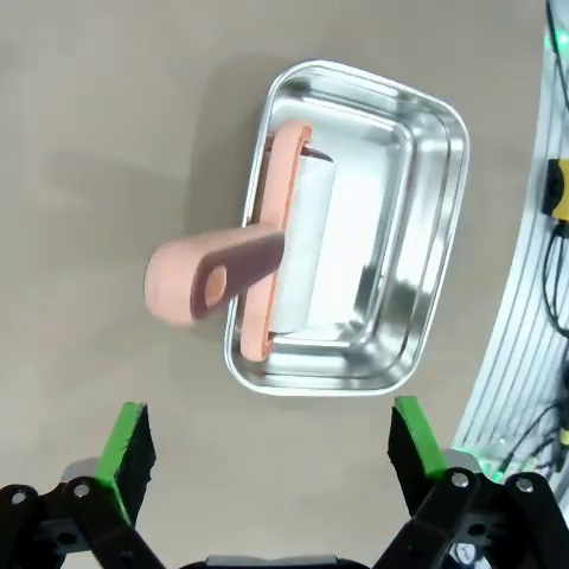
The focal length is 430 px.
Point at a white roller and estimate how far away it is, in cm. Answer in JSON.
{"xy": [311, 198], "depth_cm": 22.9}
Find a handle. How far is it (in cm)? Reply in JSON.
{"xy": [196, 273], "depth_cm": 11.4}
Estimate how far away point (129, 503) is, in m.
0.108
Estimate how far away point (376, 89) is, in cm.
21.8
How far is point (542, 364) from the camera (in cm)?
58.1
